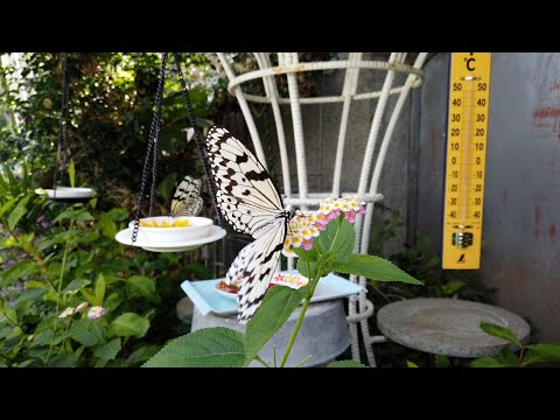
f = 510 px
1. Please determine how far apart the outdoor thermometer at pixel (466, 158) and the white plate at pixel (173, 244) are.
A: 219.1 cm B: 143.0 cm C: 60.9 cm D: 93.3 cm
C
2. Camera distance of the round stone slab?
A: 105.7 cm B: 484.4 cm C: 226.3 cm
A
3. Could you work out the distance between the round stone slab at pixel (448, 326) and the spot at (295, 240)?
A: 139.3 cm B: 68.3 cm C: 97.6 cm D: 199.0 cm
B
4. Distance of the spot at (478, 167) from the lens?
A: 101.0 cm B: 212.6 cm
A
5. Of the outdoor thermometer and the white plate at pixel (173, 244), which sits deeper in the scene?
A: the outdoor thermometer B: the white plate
A
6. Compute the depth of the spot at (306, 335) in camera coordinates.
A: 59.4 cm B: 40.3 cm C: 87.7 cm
C
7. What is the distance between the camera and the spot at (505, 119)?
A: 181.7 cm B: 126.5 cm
B
